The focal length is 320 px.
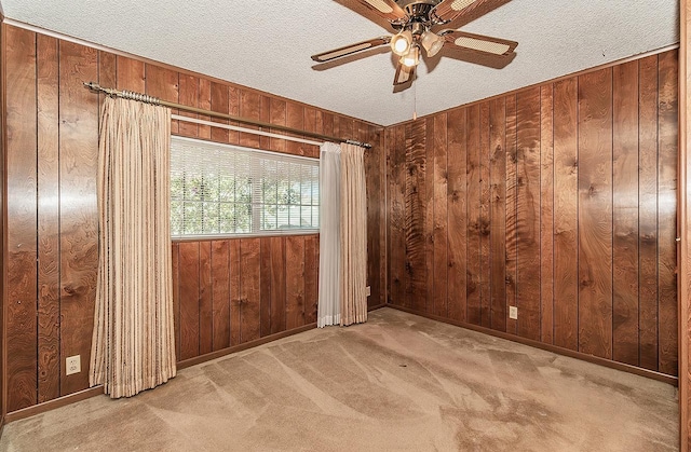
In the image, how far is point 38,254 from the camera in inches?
81.9

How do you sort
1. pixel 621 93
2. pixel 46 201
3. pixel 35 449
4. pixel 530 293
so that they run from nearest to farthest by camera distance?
pixel 35 449 → pixel 46 201 → pixel 621 93 → pixel 530 293

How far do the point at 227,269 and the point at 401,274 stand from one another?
2.23 m

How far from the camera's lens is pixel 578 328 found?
9.15 ft

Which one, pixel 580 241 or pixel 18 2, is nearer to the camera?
pixel 18 2

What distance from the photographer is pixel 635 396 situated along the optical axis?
2.21m

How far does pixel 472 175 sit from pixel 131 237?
10.4ft

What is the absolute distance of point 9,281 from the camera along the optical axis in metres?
1.99

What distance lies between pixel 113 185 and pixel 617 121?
150 inches

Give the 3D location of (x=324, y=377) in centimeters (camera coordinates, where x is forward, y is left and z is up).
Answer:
(252, 16, -118)

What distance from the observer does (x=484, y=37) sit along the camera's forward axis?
1.57 m

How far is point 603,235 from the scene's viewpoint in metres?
2.66

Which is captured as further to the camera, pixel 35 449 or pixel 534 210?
pixel 534 210

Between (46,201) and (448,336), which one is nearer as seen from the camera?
(46,201)

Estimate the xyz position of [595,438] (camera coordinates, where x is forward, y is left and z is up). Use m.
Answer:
(1.81, -1.40, -1.19)

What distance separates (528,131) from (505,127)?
0.22 m

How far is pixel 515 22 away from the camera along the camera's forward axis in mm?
2047

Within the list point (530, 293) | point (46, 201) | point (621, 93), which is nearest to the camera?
point (46, 201)

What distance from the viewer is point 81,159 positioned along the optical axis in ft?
7.29

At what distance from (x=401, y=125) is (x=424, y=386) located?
309cm

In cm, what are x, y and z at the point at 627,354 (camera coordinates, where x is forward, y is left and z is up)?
(255, -223, -101)

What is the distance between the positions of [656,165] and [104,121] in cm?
402

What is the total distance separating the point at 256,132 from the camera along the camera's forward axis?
306 cm
